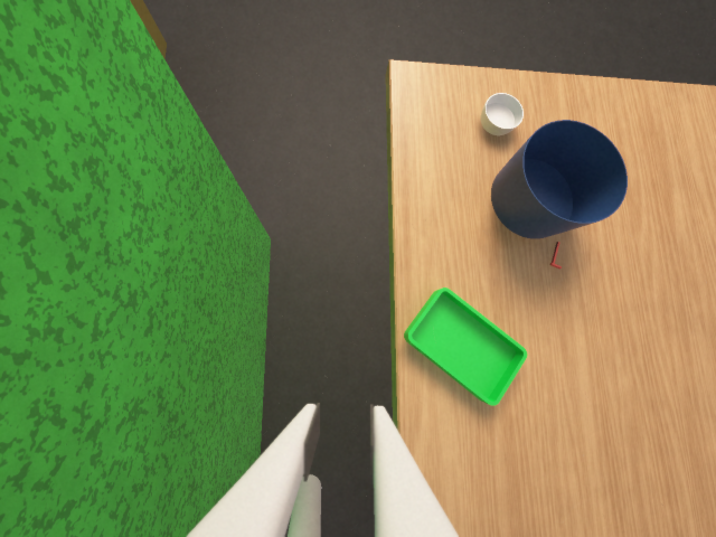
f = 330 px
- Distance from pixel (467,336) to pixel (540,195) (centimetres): 20
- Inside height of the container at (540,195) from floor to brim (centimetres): 7
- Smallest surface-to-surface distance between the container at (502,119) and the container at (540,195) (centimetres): 4
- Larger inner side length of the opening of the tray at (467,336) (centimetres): 11
